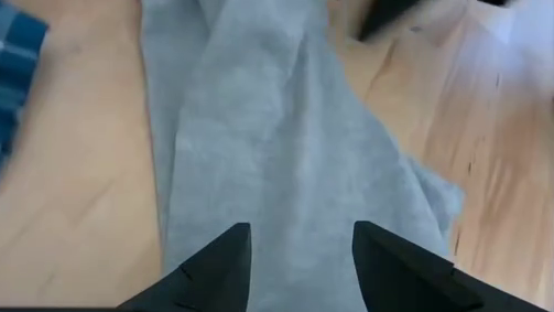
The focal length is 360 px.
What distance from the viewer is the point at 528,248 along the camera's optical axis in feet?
0.668

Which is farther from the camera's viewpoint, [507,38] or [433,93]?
[507,38]

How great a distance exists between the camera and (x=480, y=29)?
0.302 meters

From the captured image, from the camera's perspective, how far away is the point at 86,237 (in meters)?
0.119

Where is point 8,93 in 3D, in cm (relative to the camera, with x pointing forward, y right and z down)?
(12.1, -9.5, -2.2)

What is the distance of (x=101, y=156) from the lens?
0.441ft

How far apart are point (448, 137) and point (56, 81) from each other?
8.28 inches

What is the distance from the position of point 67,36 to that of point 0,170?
6.7 cm

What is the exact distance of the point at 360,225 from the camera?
0.318ft

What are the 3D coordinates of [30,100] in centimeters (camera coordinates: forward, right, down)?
(13.4, -9.6, -2.1)

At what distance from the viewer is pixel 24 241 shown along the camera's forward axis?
111 millimetres

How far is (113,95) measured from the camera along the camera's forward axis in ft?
0.486

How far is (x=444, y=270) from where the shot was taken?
70mm

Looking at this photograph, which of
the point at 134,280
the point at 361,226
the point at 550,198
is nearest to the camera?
the point at 361,226

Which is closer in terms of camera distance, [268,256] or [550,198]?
[268,256]

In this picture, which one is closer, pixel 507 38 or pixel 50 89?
pixel 50 89

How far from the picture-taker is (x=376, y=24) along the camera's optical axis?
0.207m

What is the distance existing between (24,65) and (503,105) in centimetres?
28.8

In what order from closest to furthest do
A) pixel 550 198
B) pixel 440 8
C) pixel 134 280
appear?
1. pixel 134 280
2. pixel 550 198
3. pixel 440 8

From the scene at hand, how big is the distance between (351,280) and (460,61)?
0.644ft

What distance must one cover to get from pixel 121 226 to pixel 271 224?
0.193 feet

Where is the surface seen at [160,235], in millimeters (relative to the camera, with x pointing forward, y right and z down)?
(129, -44, 30)

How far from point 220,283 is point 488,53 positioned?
30.2cm
